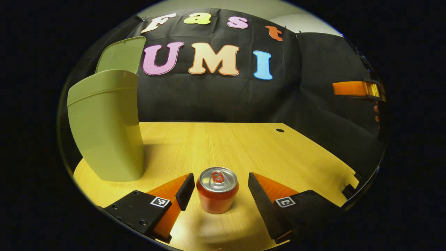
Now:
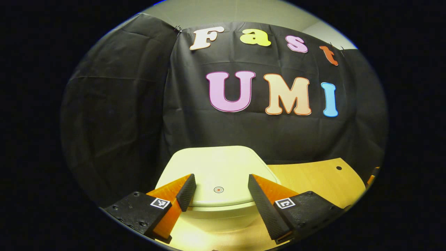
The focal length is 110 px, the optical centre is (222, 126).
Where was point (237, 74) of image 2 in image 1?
[168, 45]
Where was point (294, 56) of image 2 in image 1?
[230, 30]
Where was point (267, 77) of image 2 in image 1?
[194, 45]
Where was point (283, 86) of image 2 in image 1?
[208, 51]
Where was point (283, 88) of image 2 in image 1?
[208, 53]
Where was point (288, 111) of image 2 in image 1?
[212, 71]
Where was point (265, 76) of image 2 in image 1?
[193, 44]
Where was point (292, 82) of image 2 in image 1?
[219, 48]
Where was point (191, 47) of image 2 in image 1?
[142, 31]
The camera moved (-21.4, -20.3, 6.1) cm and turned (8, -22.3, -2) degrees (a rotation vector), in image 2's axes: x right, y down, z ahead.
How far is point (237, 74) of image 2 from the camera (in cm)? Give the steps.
In image 1: (168, 45)
Lens distortion: too large to triangulate
Depth ≈ 60.8 cm
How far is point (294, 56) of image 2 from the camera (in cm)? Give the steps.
In image 1: (230, 30)
Lens distortion: too large to triangulate
Depth ≈ 49.3 cm
